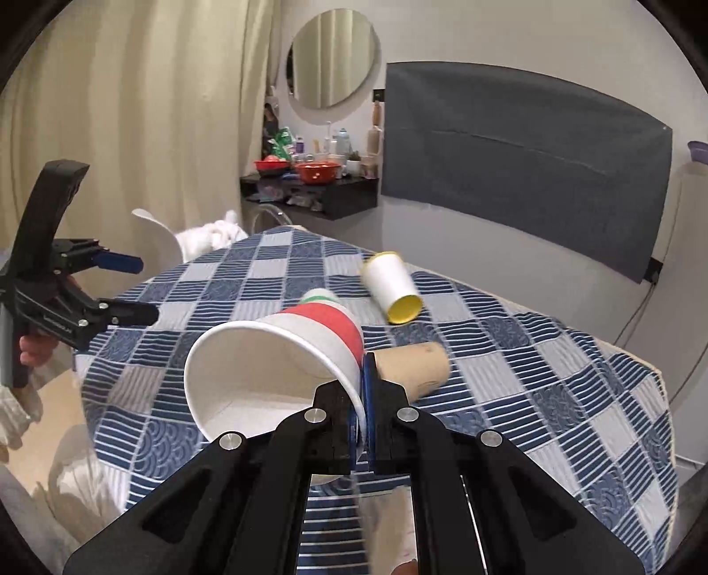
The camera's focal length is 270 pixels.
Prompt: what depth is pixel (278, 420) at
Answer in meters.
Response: Pixel (278, 420) sits about 0.125 m away.

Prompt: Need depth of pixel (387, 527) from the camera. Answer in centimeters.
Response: Estimated at 15.5 cm.

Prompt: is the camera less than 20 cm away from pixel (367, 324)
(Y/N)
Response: N

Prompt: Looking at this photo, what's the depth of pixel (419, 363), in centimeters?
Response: 24.3 cm.

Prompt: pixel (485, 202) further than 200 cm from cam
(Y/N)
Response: N

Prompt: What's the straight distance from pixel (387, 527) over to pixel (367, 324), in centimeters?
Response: Roughly 26.3 cm in a straight line.

